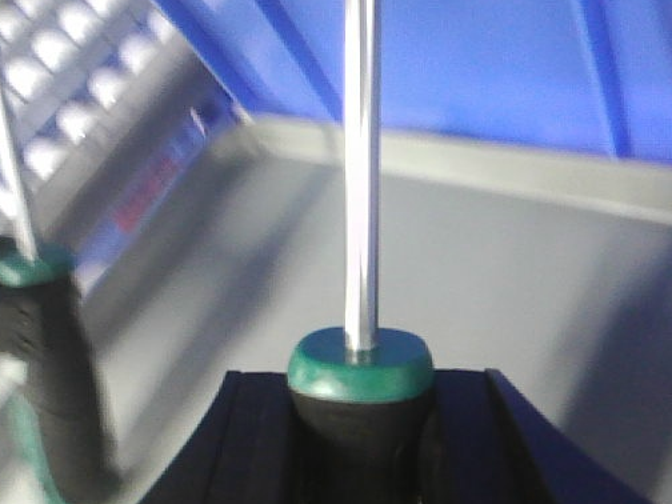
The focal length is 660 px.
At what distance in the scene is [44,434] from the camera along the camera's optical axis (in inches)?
9.96

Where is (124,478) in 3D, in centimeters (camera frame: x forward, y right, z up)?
(27.8, -8.6, -9.3)

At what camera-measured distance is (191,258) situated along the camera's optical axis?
333 millimetres

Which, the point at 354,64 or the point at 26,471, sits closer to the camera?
the point at 354,64

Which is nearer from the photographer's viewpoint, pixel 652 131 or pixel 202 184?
pixel 652 131

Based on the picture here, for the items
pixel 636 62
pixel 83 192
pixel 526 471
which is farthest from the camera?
pixel 83 192

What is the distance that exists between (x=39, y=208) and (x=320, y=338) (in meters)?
0.350

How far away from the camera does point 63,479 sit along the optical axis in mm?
259

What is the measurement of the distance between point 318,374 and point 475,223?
0.550 feet

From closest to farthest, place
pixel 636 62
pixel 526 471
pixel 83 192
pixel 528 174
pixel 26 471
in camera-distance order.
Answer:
pixel 526 471 → pixel 636 62 → pixel 528 174 → pixel 26 471 → pixel 83 192

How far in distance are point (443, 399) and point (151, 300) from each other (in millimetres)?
245

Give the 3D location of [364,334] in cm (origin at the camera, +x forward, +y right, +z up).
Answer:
(10.8, 0.5, -1.3)

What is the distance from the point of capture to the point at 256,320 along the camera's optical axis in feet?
0.951

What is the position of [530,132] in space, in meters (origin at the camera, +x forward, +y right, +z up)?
(0.250, 0.074, 0.046)

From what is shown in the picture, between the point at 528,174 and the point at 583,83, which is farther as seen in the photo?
the point at 528,174

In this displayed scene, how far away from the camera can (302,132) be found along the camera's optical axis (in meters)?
0.334

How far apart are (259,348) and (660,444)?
0.510 ft

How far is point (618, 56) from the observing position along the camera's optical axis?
7.90 inches

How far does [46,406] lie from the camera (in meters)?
0.251

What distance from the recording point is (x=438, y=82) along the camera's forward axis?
0.849ft

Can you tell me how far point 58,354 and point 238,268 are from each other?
0.088m

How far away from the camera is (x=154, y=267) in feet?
1.124

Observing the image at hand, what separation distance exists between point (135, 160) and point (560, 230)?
0.306 m
